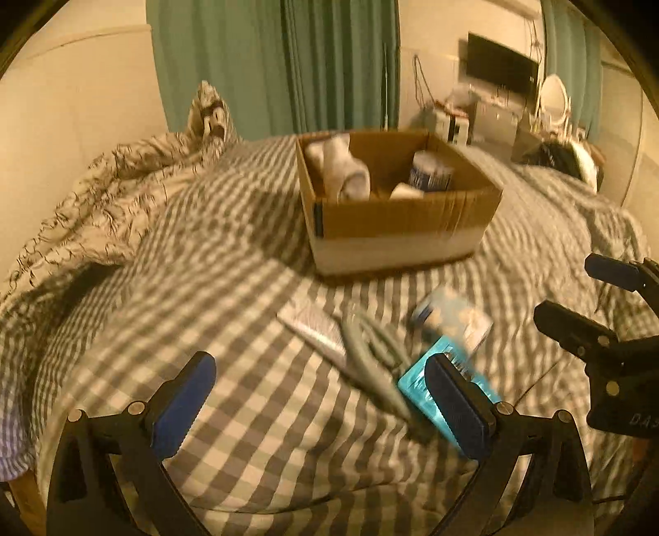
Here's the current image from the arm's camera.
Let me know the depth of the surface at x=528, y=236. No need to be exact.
307 millimetres
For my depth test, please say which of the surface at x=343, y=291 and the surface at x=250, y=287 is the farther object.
The surface at x=343, y=291
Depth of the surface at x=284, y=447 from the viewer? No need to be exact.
116 millimetres
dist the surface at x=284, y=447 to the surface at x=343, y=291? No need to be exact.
186 millimetres
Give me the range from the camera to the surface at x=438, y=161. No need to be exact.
302 millimetres
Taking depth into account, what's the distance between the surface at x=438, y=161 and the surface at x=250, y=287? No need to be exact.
303 millimetres
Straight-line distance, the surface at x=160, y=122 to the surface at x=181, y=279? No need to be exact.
714 millimetres
